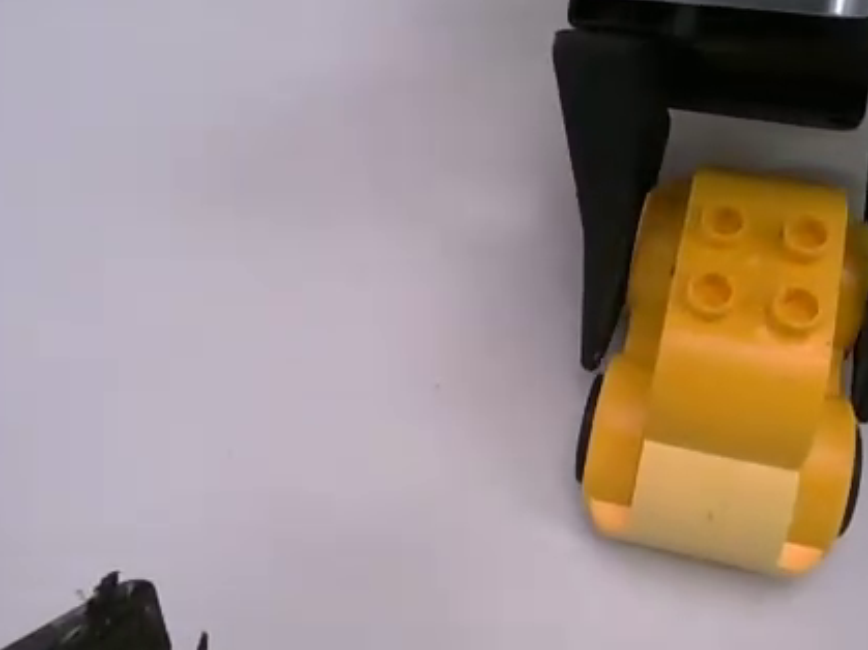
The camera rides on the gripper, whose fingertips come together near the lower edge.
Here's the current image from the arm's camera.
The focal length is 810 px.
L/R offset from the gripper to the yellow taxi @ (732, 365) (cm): right 3.5
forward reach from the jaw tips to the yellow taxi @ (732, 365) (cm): 7.1
